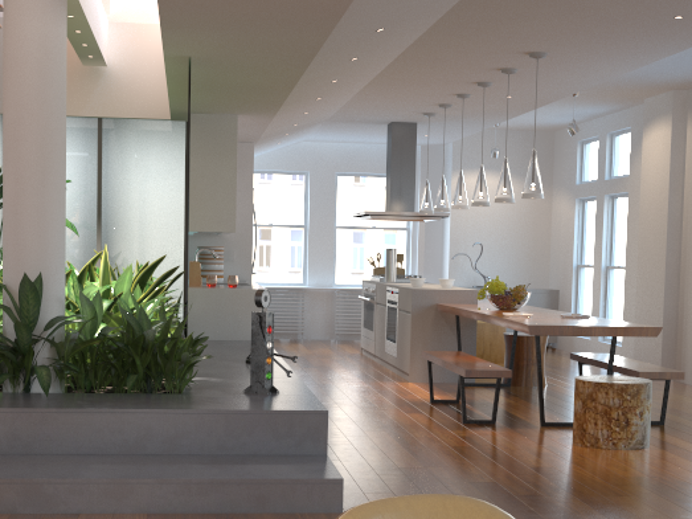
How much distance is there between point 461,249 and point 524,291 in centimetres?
535

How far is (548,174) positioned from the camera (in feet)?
49.2

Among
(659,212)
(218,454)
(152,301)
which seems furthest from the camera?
(659,212)

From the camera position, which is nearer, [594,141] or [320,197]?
[594,141]

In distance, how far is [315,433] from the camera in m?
5.67

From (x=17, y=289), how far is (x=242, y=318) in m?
3.95

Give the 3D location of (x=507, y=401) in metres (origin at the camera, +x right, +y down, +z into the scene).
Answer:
(1.26, 1.11, 9.17)

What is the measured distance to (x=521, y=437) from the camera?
24.2 feet

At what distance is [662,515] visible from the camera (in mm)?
5212

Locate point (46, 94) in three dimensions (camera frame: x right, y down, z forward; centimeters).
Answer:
(-155, -85, 612)

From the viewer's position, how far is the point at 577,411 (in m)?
7.15

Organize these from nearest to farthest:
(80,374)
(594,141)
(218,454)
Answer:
(218,454) < (80,374) < (594,141)

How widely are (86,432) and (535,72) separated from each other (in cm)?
493

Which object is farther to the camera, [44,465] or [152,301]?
[152,301]

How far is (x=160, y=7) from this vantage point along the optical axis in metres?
5.58

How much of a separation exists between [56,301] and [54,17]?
147cm

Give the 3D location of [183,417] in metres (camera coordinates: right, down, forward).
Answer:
(-0.78, 0.76, 5.58)

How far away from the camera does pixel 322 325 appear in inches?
597

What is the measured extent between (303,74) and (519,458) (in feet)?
9.25

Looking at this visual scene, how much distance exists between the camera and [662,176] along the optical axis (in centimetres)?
1127

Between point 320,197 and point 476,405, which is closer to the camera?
point 476,405

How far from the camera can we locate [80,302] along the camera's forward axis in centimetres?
630

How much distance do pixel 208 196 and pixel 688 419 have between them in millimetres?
4242
